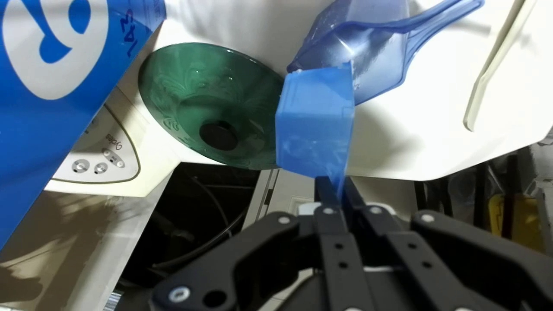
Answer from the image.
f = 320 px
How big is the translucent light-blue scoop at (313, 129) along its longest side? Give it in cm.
6.2 cm

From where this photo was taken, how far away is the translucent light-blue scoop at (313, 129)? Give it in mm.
157 mm

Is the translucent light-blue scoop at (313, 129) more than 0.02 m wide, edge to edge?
Yes

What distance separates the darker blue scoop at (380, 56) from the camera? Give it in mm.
221 mm

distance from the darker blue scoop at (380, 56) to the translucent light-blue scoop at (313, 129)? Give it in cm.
10.0 cm

